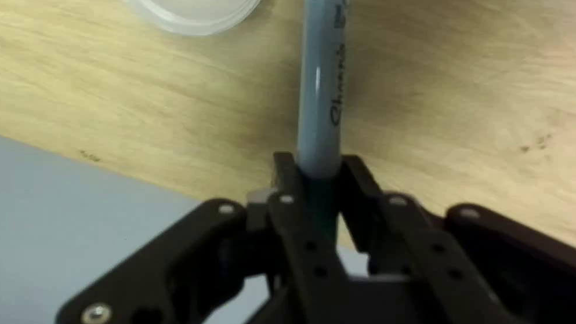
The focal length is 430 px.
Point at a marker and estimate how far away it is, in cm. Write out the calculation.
Location: (322, 55)
Edges: (302, 55), (344, 57)
Span in the image = √((344 - 302)² + (57 - 55)²) = 42 px
Real span ≈ 1.4 cm
Depth = focal length × real span / span in the image = 430 × 1.4 / 42 = 14.3 cm
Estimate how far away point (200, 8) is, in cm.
33.0
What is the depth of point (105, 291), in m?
0.089
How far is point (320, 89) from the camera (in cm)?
14.5
